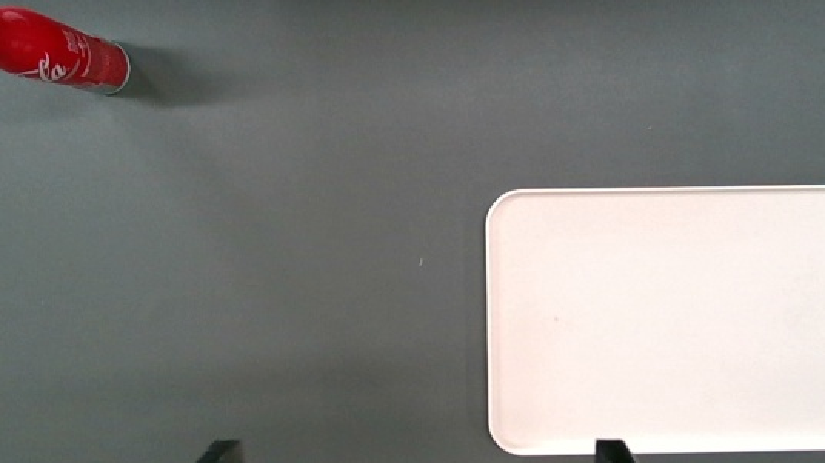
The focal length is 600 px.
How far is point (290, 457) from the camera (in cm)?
59.8
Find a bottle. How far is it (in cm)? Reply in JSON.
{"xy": [23, 42], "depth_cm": 43.8}
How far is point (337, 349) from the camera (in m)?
0.587
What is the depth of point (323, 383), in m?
0.591
